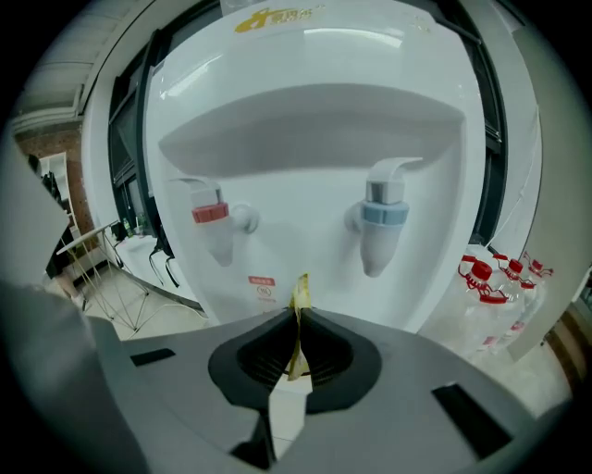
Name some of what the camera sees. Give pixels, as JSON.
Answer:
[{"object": "white water dispenser", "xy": [305, 121]}, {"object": "thin yellow packet", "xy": [301, 299]}]

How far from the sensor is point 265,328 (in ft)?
0.26
